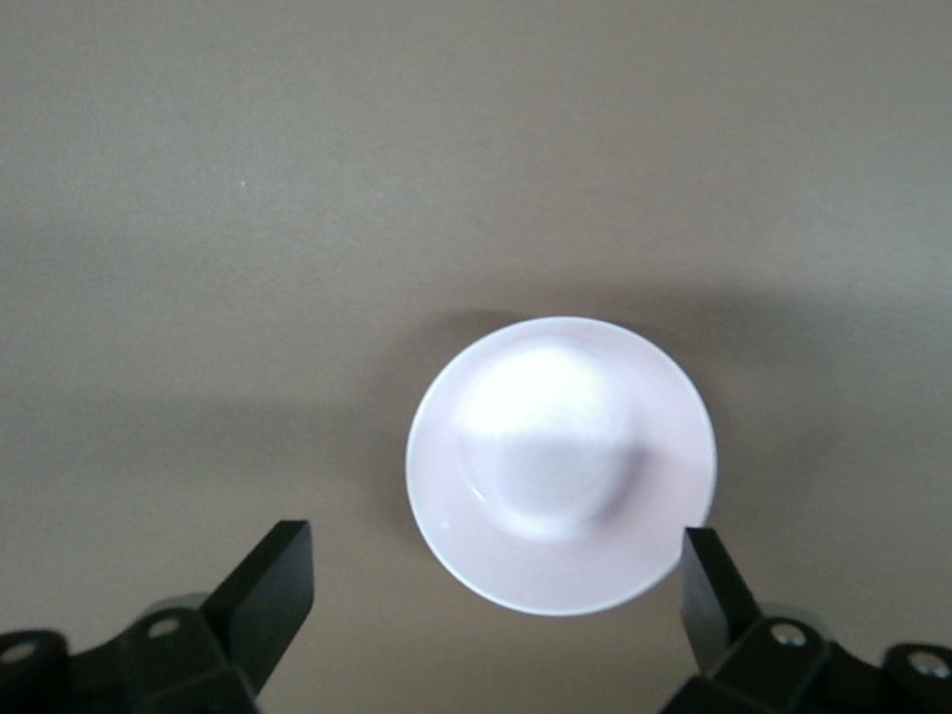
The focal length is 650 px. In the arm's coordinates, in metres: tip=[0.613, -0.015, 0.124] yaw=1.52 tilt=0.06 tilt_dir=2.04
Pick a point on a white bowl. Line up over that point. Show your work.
White bowl: at (563, 451)
Where the gripper would land: (501, 447)
Gap right in the picture ≈ 0.027 m
Gap up in the picture ≈ -0.004 m
Picture right, in the arm's axes = (cos(yaw), sin(yaw)) = (cos(1.52), sin(1.52)) = (0.051, 0.999)
Picture up, in the arm's axes = (-sin(yaw), cos(yaw)) = (-0.999, 0.051)
Move = gap right * picture right + gap up * picture up = 0.027 * (0.051, 0.999) + (-0.004) * (-0.999, 0.051) = (0.005, 0.027) m
Goal = tip + move = (0.613, -0.015) + (0.005, 0.027) = (0.618, 0.012) m
Distance to move = sqrt(0.005^2 + 0.027^2) = 0.027 m
Lined up before the move (within 0.02 m)? 0.027 >= 0.02, so no
